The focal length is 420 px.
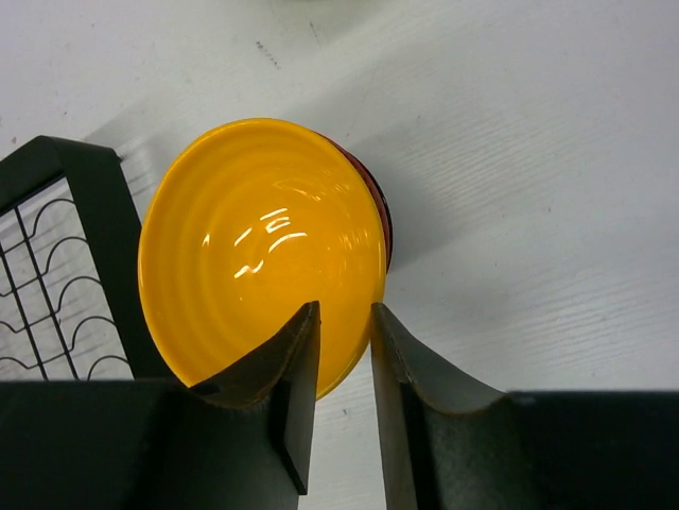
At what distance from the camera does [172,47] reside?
0.32 metres

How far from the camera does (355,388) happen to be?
29.7 cm

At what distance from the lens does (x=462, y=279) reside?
0.27 metres

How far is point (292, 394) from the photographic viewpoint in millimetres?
83

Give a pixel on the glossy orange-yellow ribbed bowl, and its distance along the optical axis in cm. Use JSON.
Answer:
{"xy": [255, 244], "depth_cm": 22.4}

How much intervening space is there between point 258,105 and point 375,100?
0.09 m

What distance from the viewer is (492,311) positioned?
26.2 cm

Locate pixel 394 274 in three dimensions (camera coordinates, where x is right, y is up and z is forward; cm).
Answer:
(3.1, -0.9, 28.1)

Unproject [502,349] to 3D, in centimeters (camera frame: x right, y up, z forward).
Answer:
(9.7, -5.5, 26.2)

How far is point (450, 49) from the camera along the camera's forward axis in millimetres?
256

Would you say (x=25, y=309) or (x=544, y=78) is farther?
(x=25, y=309)

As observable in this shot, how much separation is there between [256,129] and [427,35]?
14.8cm

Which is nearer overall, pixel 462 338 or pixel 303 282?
pixel 303 282

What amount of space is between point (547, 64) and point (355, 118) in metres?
0.12

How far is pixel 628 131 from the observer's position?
0.753 feet

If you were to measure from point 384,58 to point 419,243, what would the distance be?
12.2cm

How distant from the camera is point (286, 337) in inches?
4.17
